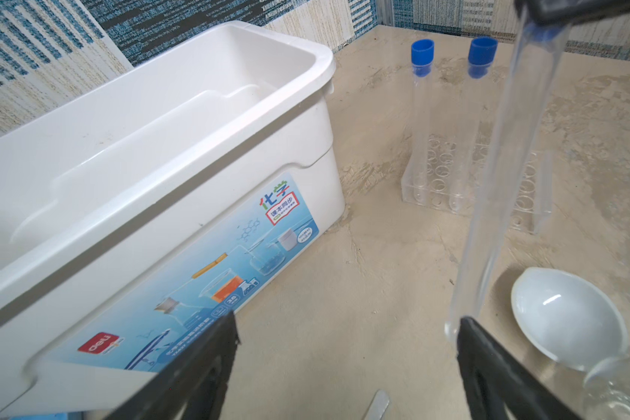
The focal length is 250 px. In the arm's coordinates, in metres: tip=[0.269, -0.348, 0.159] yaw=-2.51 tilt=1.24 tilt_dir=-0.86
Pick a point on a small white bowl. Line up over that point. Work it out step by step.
Small white bowl: at (569, 319)
Where the gripper would land: (386, 391)
Offset right in the picture ≈ 0.143 m
Offset up in the picture ≈ 0.034 m
Picture right, in the arm's axes = (cos(yaw), sin(yaw)) = (cos(-2.51), sin(-2.51)) = (-0.807, -0.590)
Picture up, in the arm's axes = (-sin(yaw), cos(yaw)) = (0.590, -0.807)
Move = offset right * picture right + offset up * picture up = 0.143 * (-0.807, -0.590) + 0.034 * (0.590, -0.807) = (-0.095, -0.112) m
Goal = tip + move = (0.269, -0.348) + (-0.095, -0.112) = (0.174, -0.460) m
Distance to move = sqrt((-0.095)^2 + (-0.112)^2) = 0.147 m
Lined up before the move (within 0.02 m)? 0.147 >= 0.02, so no
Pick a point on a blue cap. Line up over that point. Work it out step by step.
Blue cap: at (424, 47)
Where the gripper would land: (386, 391)
Offset right in the picture ≈ 0.064 m
Offset up in the picture ≈ 0.157 m
Picture right, in the arm's axes = (cos(yaw), sin(yaw)) = (cos(-2.51), sin(-2.51)) = (-0.807, -0.590)
Picture up, in the arm's axes = (-sin(yaw), cos(yaw)) = (0.590, -0.807)
Move = offset right * picture right + offset up * picture up = 0.064 * (-0.807, -0.590) + 0.157 * (0.590, -0.807) = (0.041, -0.164) m
Goal = tip + move = (0.269, -0.348) + (0.041, -0.164) = (0.310, -0.512) m
Distance to move = sqrt(0.041^2 + (-0.164)^2) = 0.169 m
Lined up before the move (within 0.02 m)? 0.169 >= 0.02, so no
